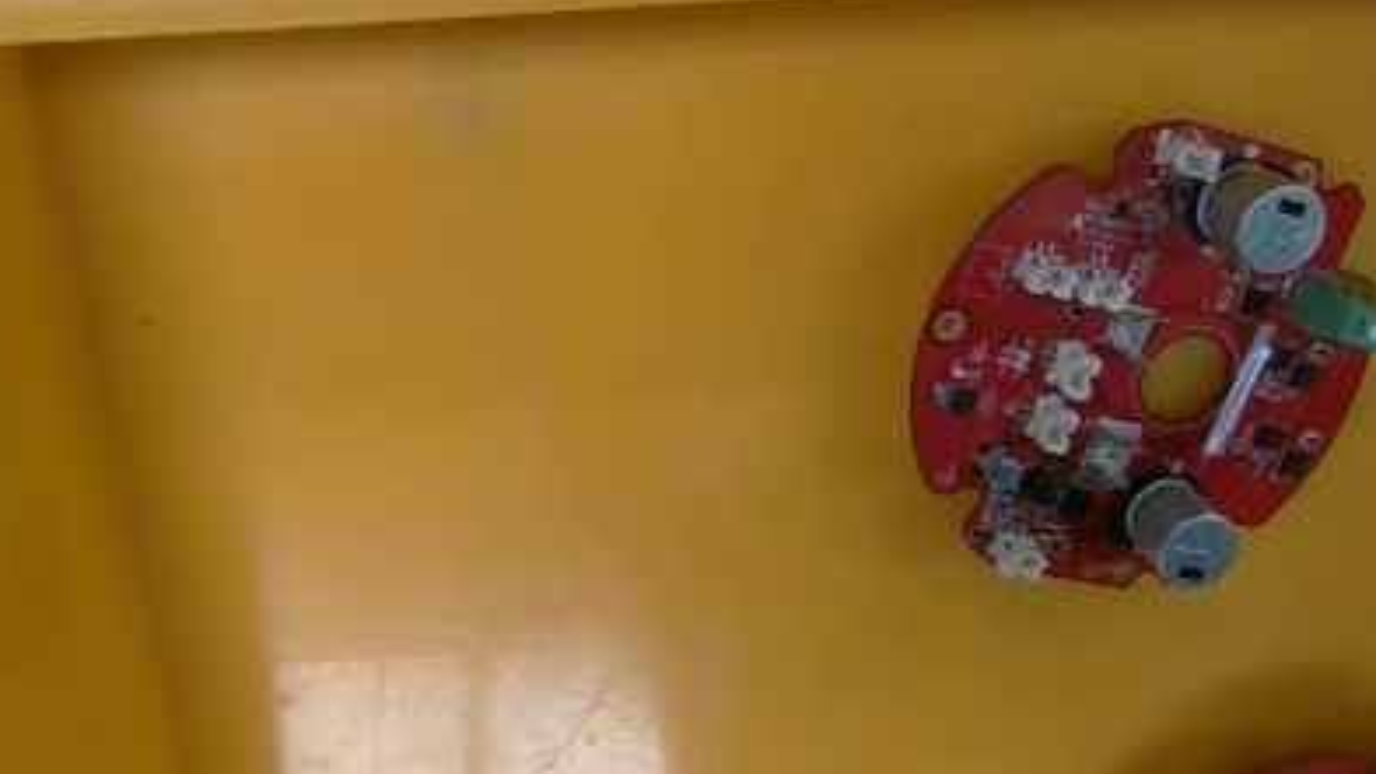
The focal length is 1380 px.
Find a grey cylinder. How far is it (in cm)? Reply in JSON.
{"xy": [1269, 222], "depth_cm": 23.0}
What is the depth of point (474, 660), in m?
0.287
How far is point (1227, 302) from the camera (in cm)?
25.3
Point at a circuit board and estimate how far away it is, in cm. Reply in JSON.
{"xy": [1034, 362], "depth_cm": 25.0}
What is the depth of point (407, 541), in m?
0.277
